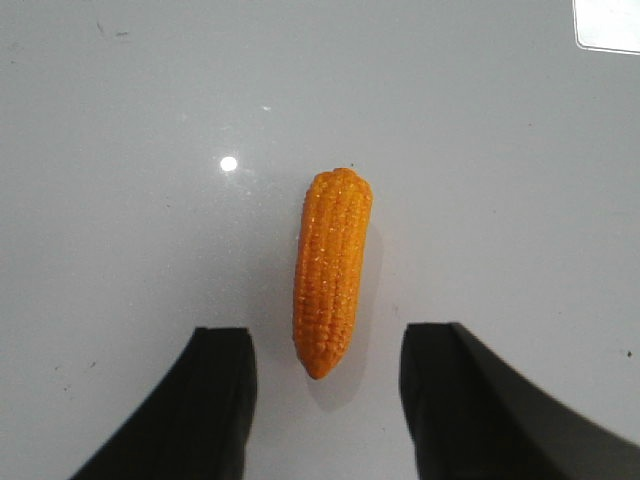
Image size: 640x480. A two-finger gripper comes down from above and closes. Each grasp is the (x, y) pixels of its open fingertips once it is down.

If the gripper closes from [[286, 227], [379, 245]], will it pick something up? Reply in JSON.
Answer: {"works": true}

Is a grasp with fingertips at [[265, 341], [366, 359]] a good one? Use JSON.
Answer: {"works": false, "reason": "off_balance"}

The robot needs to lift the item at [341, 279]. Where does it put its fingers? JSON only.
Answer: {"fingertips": [[281, 265], [376, 280]]}

